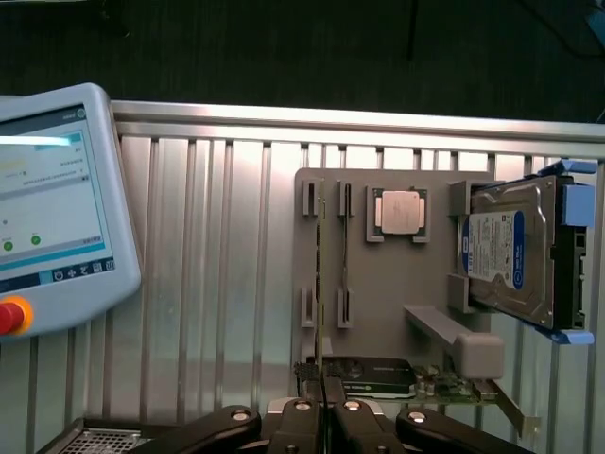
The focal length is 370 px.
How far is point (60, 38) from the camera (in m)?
1.233
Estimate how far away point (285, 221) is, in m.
0.392
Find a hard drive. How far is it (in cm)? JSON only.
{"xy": [510, 251], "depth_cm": 28.5}
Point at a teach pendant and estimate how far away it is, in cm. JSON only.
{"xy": [57, 207], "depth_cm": 35.7}
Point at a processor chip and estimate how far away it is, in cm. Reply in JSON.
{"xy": [398, 209], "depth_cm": 37.3}
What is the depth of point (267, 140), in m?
0.394
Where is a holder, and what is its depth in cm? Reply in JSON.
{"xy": [378, 283], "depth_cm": 38.5}
